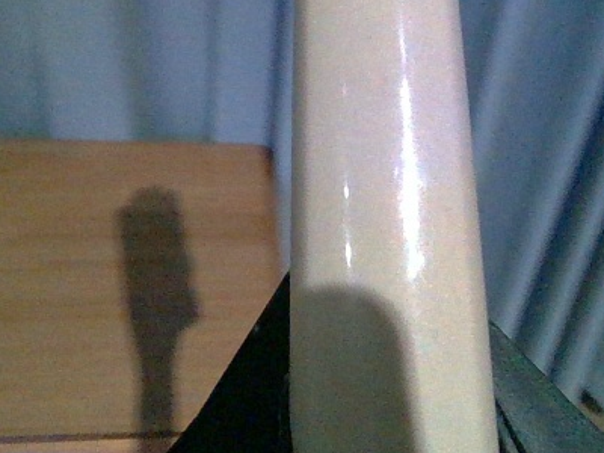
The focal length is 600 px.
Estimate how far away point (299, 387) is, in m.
0.07
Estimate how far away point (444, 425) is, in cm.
6.5
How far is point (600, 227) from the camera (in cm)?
82.1
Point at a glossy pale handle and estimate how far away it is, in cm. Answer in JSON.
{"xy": [391, 354], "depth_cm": 6.6}
